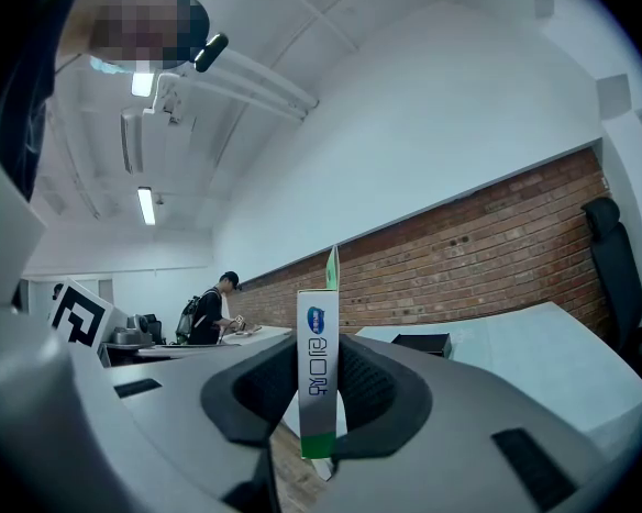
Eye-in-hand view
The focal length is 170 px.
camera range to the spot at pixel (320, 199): 1269 millimeters
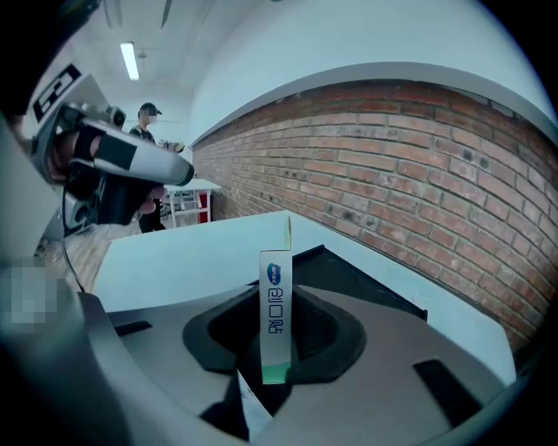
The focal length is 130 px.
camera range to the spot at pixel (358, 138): 423 millimeters
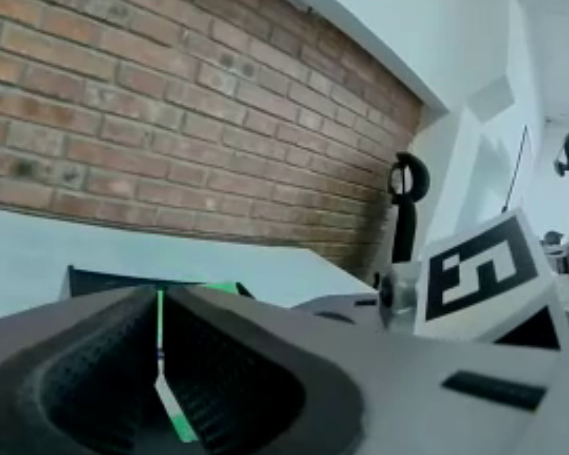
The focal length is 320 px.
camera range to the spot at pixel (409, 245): 1151 millimeters
